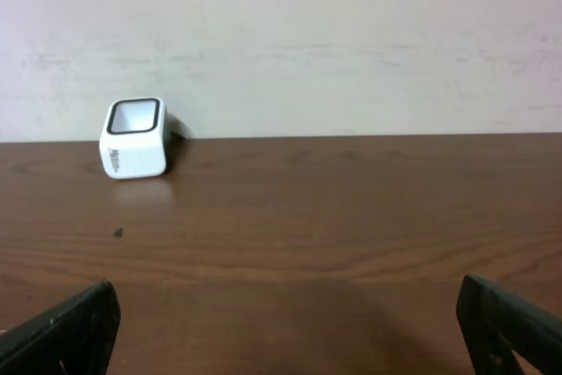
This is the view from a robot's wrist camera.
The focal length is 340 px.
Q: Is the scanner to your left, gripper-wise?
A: yep
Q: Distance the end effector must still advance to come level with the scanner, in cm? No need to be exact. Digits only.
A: 39
